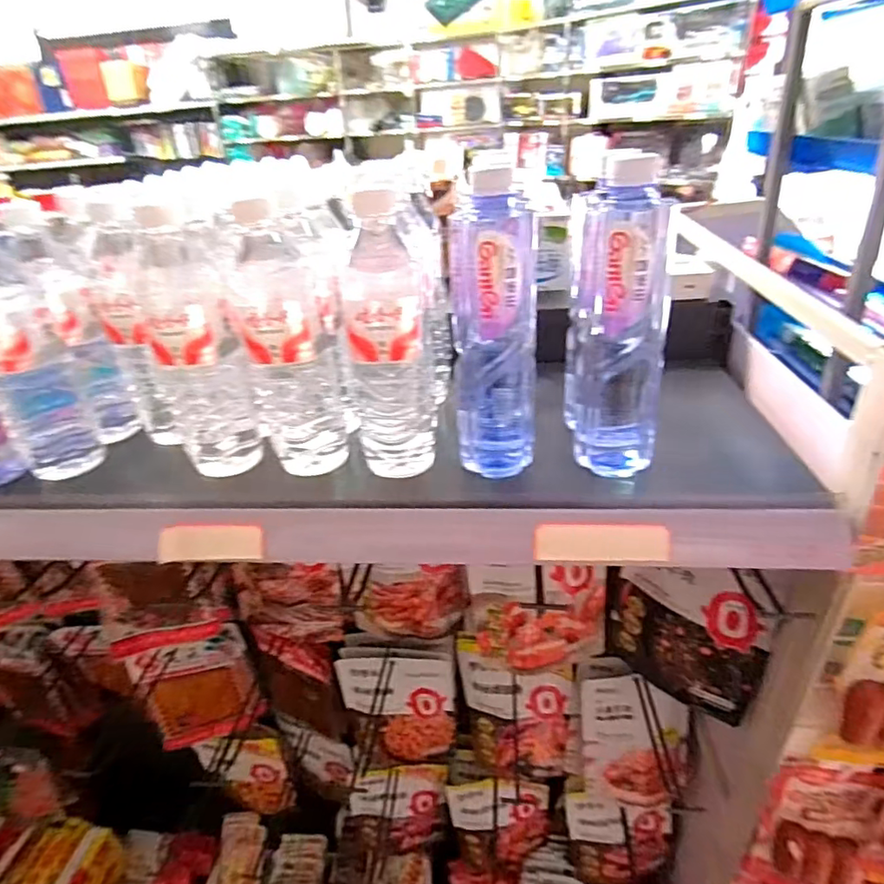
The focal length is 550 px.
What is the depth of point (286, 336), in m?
0.422
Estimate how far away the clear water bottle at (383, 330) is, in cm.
44.7
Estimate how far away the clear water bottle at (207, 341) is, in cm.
46.3
